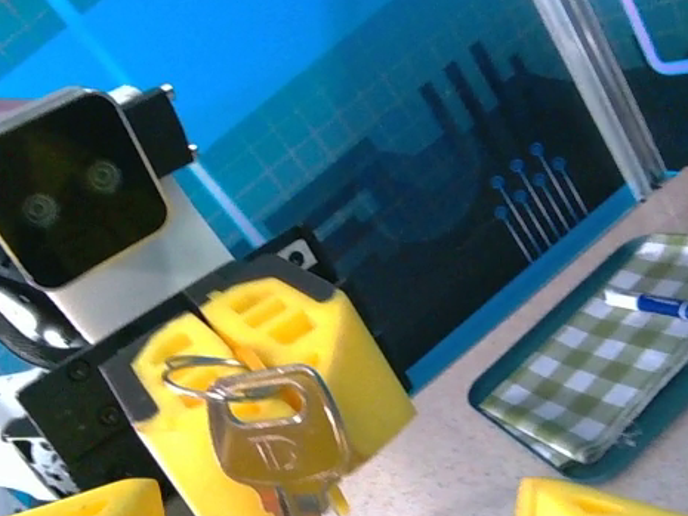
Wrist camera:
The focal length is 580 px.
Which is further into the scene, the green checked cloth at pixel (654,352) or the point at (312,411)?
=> the green checked cloth at pixel (654,352)
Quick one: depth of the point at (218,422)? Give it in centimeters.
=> 10.1 centimeters
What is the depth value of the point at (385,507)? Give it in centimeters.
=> 63.0 centimeters
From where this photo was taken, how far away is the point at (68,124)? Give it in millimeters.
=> 143 millimeters
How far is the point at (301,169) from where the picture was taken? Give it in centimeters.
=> 74.0 centimeters
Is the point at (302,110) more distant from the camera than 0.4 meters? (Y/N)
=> Y
